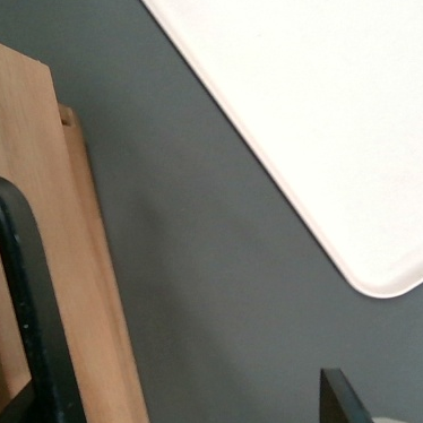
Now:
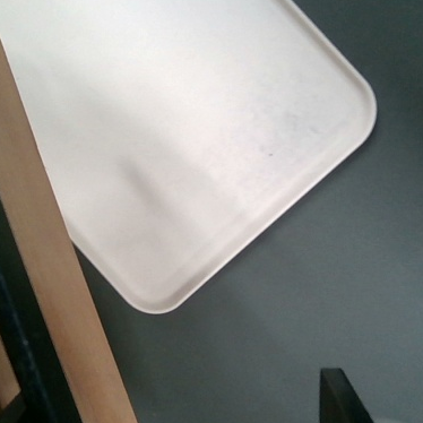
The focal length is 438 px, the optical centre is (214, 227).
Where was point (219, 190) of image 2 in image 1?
out of view
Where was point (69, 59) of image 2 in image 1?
[324, 23]
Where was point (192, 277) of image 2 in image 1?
[422, 264]
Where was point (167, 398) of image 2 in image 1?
[368, 388]
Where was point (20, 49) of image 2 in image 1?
[271, 7]
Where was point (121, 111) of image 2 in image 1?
[373, 83]
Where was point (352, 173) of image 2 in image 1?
out of view
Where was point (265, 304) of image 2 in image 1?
out of view
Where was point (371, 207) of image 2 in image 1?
out of view
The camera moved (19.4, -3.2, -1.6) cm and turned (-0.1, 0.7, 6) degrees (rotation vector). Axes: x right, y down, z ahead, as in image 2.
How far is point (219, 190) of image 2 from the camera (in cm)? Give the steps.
In image 1: out of view, so can't triangulate
Depth by eye ~ 37.4 cm
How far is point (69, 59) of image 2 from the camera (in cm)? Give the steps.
In image 1: (324, 23)
Lens distortion: small
With the camera's turn undone = (324, 23) rotated by (0.1, -0.7, -6) degrees = (297, 13)
Disparity in x = 297 - 69 = 228 px
Pixels from centre = 297 - 214 = 83 px
Depth = (focal length * move right - pixels from centre * move ahead) / disparity = (438 * 19.4 - 83 * (-1.6)) / 228 = (8497.2 - (-132.8)) / 228 = 8630 / 228 = 37.9 cm
